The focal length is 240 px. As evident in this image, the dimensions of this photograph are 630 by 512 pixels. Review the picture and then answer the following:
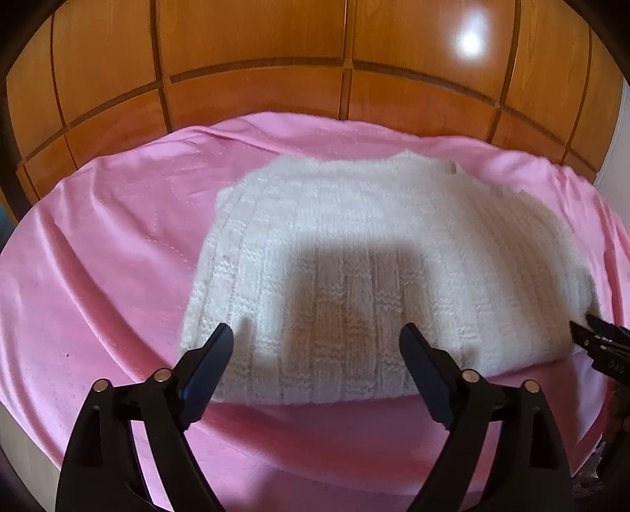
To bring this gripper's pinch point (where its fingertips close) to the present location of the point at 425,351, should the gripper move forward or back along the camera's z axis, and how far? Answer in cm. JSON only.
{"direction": "back", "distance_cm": 4.5}

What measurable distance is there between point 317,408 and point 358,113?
51.5 cm

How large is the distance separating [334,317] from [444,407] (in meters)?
0.082

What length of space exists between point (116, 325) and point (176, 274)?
0.242 feet

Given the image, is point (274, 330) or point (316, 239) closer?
point (274, 330)

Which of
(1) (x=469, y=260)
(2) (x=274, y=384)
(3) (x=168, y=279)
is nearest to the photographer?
(2) (x=274, y=384)

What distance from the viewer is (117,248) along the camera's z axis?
203 millimetres

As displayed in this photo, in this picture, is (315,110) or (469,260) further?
(315,110)

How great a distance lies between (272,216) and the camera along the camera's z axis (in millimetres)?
180

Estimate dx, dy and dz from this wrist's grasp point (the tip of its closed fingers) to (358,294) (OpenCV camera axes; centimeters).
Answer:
(2.6, -1.6, 1.2)

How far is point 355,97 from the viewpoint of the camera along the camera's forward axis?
1.328ft

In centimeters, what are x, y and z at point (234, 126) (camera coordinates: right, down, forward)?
(-14.8, -24.9, 37.2)

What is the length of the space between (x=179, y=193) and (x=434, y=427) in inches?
13.56

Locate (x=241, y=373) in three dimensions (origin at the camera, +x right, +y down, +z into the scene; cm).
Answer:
(-4.0, 6.0, 11.7)

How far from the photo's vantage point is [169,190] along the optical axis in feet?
0.866

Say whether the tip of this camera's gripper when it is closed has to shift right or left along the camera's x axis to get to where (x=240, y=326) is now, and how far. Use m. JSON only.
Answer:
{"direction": "left", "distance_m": 0.042}

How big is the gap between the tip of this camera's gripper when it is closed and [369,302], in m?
0.035

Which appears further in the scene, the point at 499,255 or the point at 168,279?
the point at 168,279

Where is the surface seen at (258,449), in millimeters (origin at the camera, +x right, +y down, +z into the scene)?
(-32, 105, 104)

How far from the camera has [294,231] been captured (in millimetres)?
169

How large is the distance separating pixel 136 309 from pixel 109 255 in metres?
0.097

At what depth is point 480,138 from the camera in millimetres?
448

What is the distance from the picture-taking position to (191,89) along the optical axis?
0.362 meters

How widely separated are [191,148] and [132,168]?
0.119m

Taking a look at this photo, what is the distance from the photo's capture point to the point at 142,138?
1.385 ft

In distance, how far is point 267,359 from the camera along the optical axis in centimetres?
12.1

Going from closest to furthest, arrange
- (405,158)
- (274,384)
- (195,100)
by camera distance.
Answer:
(274,384) → (405,158) → (195,100)
